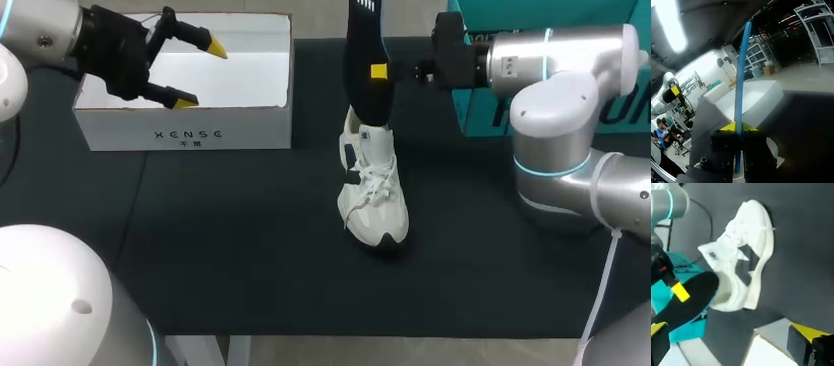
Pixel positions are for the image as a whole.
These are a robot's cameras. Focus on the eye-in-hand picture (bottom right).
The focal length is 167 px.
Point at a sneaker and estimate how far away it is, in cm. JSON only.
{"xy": [740, 255], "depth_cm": 37.8}
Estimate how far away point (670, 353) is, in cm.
289.1
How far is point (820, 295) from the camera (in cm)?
29.2
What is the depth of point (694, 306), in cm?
34.8
